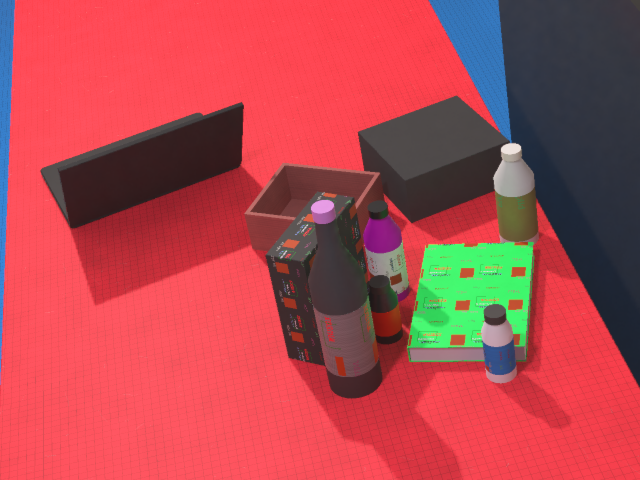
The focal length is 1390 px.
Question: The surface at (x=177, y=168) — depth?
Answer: Roughly 7.8 ft from the viewpoint.

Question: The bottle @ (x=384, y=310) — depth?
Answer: Roughly 6.5 ft from the viewpoint.

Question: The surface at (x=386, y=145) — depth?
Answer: Roughly 7.5 ft from the viewpoint.

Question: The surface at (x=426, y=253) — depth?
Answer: Roughly 7.0 ft from the viewpoint.

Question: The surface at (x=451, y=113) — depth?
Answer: Roughly 7.7 ft from the viewpoint.

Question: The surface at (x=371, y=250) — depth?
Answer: Roughly 6.7 ft from the viewpoint.

